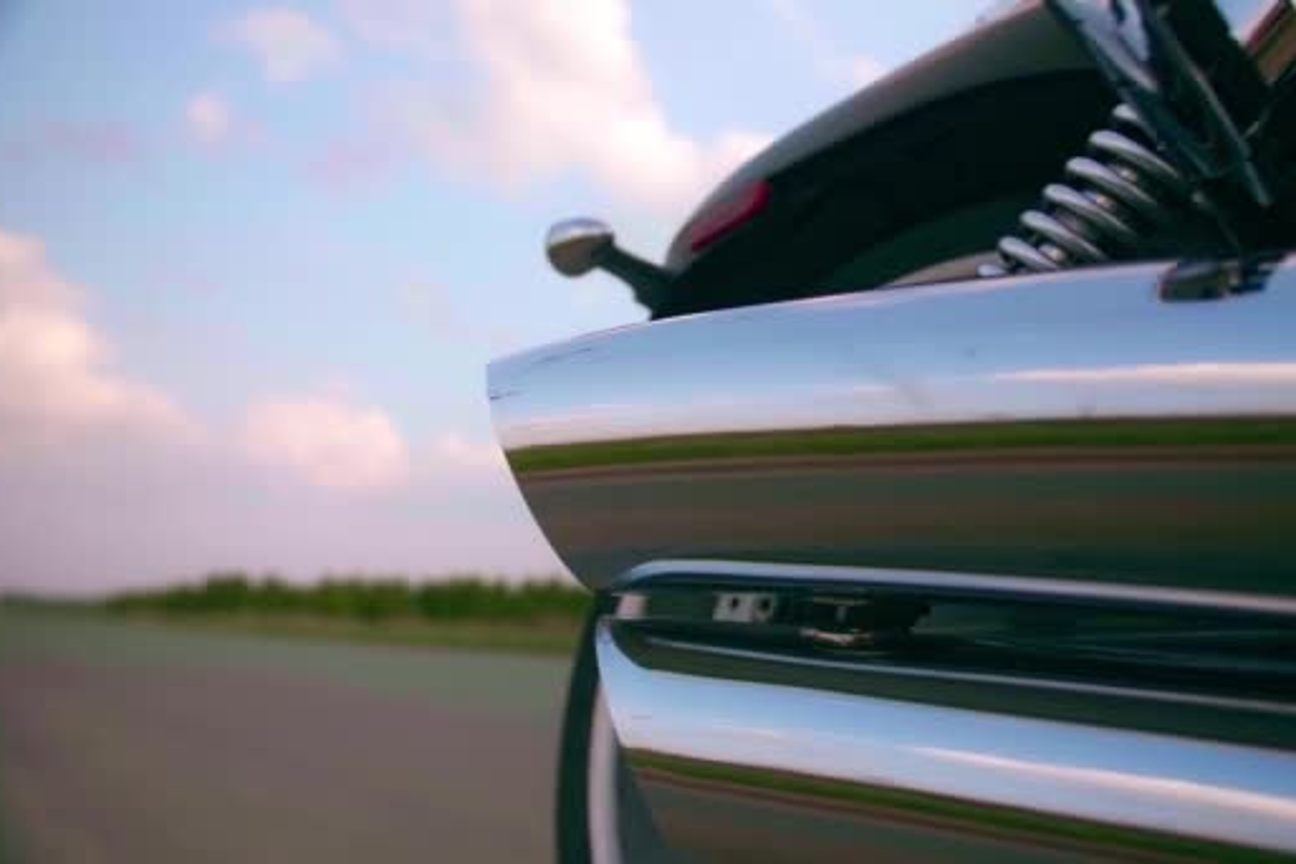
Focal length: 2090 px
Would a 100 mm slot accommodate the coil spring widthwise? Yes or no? Yes
